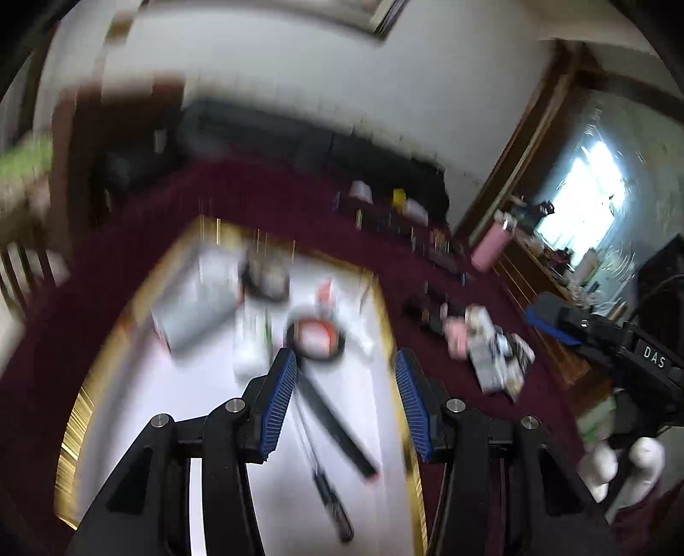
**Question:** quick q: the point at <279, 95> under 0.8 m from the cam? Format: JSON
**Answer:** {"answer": false}

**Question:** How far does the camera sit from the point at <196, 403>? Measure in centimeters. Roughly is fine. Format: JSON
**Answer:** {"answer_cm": 15}

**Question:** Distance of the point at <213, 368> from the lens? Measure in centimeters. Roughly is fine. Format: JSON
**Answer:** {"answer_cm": 18}

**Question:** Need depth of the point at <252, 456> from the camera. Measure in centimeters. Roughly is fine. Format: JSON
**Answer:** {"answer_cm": 6}

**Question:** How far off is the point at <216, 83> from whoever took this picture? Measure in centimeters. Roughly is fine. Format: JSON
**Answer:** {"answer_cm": 112}

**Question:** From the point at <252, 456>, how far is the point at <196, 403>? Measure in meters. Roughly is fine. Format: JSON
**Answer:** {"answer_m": 0.13}

